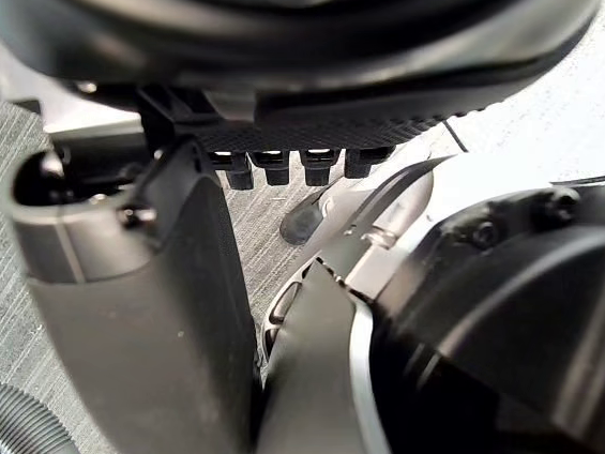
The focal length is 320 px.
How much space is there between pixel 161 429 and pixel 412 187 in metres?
0.11

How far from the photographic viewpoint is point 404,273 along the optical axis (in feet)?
0.28

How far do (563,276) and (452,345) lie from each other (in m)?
0.03

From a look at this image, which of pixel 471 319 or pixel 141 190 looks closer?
pixel 141 190

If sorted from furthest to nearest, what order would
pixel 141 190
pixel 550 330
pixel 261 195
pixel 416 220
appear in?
1. pixel 261 195
2. pixel 416 220
3. pixel 550 330
4. pixel 141 190

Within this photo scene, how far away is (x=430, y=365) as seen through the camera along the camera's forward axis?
6.7 cm

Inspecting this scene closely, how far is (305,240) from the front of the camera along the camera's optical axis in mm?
627

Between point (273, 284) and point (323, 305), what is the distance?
1.861 feet

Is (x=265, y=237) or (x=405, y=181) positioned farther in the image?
(x=265, y=237)

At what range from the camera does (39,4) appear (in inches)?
1.61

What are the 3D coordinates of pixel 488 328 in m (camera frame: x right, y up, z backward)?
(0.038, -0.021, -0.067)

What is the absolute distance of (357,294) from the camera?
8.4 cm

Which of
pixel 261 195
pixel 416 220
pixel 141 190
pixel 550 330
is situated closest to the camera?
pixel 141 190

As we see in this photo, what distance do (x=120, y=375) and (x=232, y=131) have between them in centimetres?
5.1

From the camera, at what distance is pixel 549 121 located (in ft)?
1.90

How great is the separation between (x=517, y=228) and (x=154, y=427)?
0.09 m

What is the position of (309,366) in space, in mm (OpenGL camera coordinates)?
(2, -32, -72)

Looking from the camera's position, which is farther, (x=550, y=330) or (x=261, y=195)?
(x=261, y=195)

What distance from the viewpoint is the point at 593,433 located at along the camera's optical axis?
0.06 meters

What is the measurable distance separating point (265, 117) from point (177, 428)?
61mm

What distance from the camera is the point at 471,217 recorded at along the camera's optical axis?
87mm

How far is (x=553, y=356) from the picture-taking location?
62 millimetres

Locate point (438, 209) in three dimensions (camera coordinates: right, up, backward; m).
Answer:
(0.047, 0.006, -0.114)
